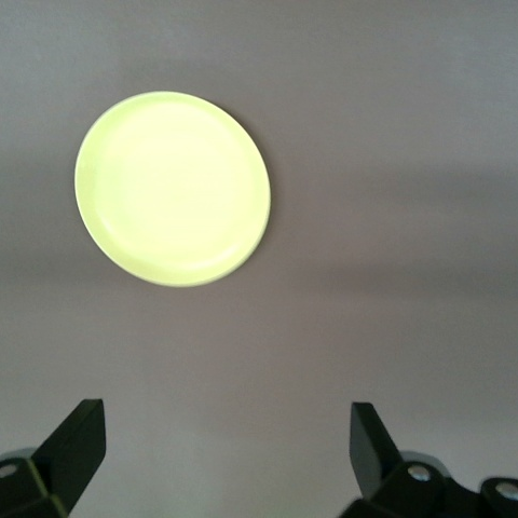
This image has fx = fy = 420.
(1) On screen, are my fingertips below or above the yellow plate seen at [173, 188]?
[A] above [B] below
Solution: [B]
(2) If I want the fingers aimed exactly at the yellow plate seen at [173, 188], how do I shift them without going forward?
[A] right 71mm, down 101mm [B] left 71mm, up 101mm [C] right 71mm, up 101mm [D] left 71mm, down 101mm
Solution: [B]
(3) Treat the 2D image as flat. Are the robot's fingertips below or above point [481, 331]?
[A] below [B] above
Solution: [A]
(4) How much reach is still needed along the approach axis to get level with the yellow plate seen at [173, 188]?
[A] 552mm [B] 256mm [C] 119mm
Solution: [B]
